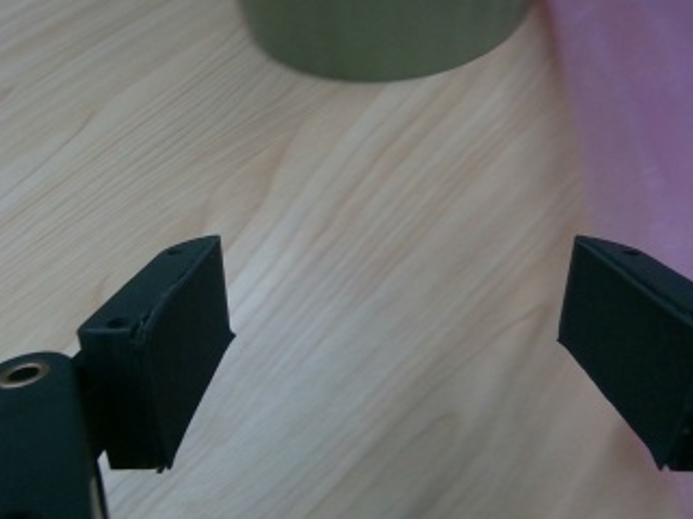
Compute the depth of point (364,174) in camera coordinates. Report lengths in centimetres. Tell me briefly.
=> Looking through the camera, point (364,174) is about 20.0 cm away.
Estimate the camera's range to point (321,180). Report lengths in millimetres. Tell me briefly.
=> Point (321,180) lies at roughly 201 mm from the camera.
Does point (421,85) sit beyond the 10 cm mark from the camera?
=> yes
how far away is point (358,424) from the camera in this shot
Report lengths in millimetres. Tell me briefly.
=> Seen from the camera, point (358,424) lies at a depth of 146 mm.
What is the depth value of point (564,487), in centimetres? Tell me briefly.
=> From where the picture was taken, point (564,487) is about 13.0 cm away.
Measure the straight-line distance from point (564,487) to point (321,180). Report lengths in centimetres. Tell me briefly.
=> Measured in 3D, the distance from point (564,487) to point (321,180) is 14.1 cm.
